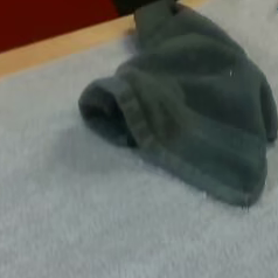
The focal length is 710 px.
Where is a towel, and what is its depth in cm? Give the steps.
Location: (192, 115)
Opposite edges: (158, 167), (228, 37)
Span in pixels = √((228 − 158)² + (167 − 37)²) = 148 px
True span ≈ 12.4 cm
Depth = focal length × true span ÷ span in pixels = 710 × 12.4 ÷ 148 = 59.5 cm
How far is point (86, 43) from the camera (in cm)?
68.0
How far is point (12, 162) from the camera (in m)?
0.554
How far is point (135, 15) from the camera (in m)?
0.661
